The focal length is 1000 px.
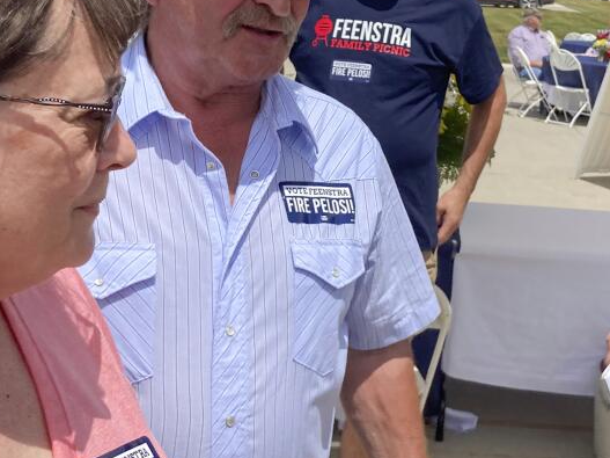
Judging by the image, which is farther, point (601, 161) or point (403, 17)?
point (601, 161)

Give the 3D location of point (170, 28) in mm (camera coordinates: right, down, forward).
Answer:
(-239, -359, 1791)

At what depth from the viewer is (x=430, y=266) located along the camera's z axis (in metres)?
3.85

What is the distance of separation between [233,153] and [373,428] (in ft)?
1.99

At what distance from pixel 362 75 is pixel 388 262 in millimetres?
1790

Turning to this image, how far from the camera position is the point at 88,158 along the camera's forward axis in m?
1.13

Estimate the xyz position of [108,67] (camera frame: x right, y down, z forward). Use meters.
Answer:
(-0.22, -0.18, 1.14)

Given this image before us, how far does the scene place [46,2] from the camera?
3.50ft

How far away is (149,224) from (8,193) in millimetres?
560

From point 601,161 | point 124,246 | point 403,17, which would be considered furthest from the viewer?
point 601,161

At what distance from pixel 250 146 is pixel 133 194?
0.75 ft

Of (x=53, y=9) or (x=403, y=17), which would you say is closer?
(x=53, y=9)

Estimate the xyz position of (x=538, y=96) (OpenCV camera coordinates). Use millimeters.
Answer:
(3587, -2024, 15000)

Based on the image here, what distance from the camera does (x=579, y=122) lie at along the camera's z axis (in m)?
14.3

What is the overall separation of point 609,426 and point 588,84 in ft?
36.0

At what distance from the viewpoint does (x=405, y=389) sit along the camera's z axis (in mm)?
1955

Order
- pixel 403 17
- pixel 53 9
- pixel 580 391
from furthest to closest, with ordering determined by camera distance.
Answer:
1. pixel 580 391
2. pixel 403 17
3. pixel 53 9

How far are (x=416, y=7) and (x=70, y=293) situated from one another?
249 centimetres

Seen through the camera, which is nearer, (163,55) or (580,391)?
(163,55)

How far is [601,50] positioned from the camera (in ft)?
46.9

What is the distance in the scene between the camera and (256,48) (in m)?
1.74

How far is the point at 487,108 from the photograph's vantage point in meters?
3.98

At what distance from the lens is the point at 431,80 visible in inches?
144
